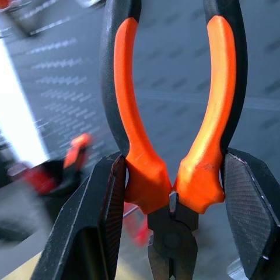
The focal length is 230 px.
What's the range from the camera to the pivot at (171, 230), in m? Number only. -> 0.093
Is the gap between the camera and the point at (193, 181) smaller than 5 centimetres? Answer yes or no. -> No
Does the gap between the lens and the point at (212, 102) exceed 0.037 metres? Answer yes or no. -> Yes
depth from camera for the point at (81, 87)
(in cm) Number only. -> 34.5
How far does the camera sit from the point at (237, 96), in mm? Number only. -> 80
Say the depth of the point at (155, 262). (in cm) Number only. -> 10.2
